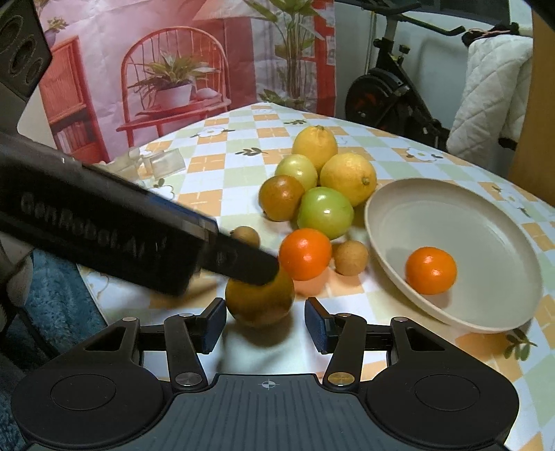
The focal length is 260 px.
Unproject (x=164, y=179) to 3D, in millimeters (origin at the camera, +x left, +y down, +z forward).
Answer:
(142, -89, 334)

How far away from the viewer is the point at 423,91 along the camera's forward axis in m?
1.038

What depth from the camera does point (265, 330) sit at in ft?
0.544

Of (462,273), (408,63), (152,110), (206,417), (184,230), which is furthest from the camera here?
(408,63)

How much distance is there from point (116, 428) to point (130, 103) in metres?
1.039

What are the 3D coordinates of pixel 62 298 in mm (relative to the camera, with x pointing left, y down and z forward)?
(205, 55, 196)

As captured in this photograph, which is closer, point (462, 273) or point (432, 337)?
point (432, 337)

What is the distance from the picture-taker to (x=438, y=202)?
24.3 centimetres

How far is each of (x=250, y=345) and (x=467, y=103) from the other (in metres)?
0.864

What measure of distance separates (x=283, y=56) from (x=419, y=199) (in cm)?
94.2

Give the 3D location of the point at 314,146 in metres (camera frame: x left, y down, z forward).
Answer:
(-0.052, -0.106, 0.266)

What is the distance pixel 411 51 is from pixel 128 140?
1.490m

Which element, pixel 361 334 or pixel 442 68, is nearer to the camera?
pixel 361 334

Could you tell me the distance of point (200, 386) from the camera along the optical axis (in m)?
0.056

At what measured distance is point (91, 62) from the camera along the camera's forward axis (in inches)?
23.20

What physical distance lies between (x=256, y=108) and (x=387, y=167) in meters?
0.394

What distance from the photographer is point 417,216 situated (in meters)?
0.233

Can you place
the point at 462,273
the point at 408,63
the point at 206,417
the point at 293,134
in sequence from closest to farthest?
1. the point at 206,417
2. the point at 462,273
3. the point at 293,134
4. the point at 408,63

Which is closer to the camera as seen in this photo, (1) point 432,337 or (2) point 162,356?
(1) point 432,337

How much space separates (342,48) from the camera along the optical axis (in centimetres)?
116.5

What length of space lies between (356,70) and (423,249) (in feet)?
5.252

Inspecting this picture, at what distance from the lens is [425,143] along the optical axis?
90.8cm

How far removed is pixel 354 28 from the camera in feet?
3.551
